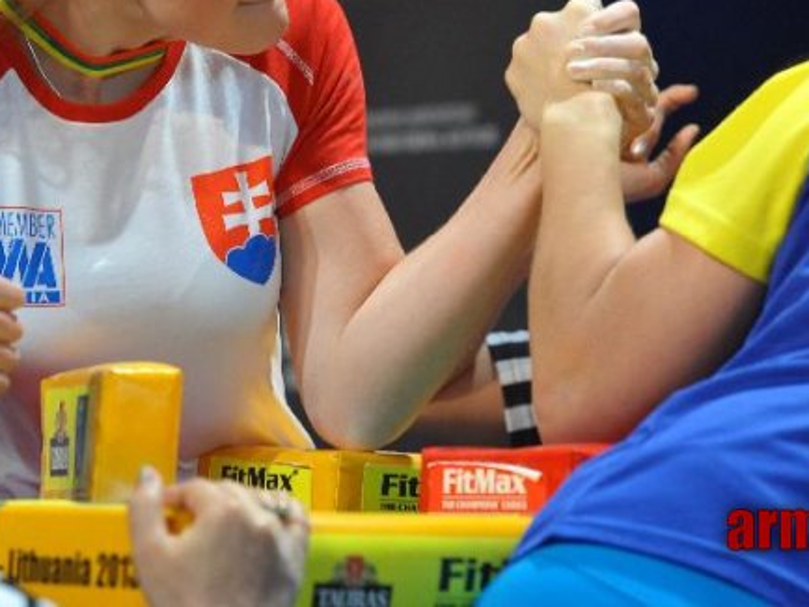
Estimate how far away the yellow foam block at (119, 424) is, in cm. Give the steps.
Endpoints: (40, 430), (180, 430)
Real size ≈ 8.1 cm
Size in the image = 180 - 40 = 140 px
Focal length ≈ 6290 px
Distance from the camera = focal length · real size / size in the image = 6290 · 8.1 / 140 = 363.9 cm
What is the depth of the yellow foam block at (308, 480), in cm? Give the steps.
Endpoints: (197, 473), (420, 481)
Real size ≈ 13.3 cm
Size in the image = √((420 - 197)² + (481 - 473)²) = 223 px
Distance from the camera = focal length · real size / size in the image = 6290 · 13.3 / 223 = 375.1 cm
